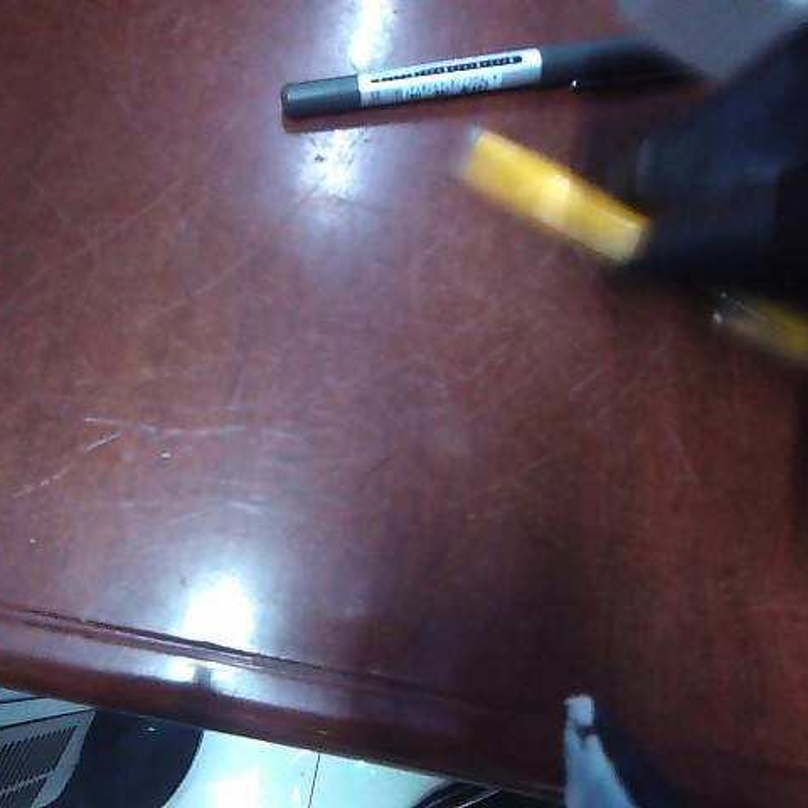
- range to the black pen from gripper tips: 21.6 cm
